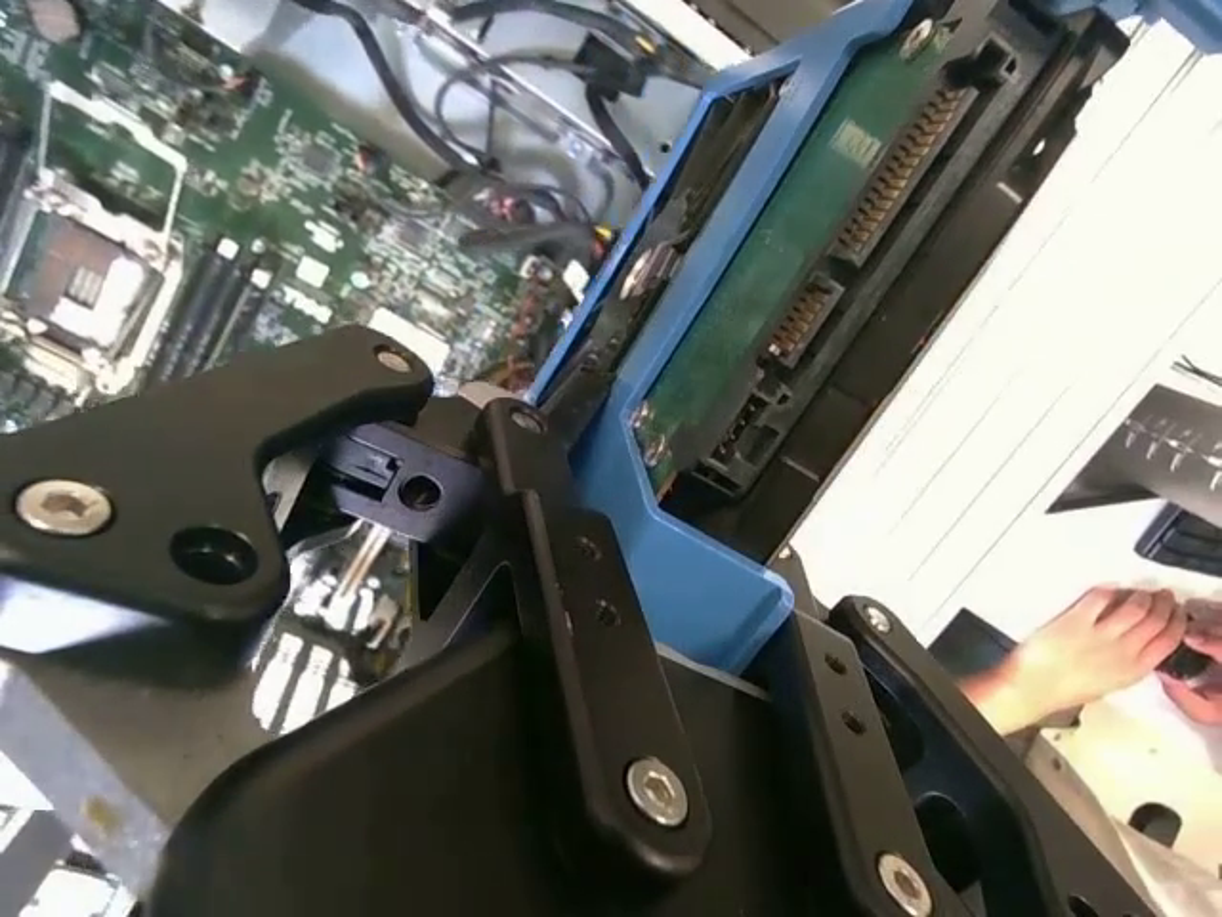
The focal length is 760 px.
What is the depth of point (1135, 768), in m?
1.145
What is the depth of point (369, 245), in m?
0.422
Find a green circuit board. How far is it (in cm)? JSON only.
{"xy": [354, 234], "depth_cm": 41.9}
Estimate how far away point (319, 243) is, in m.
0.418
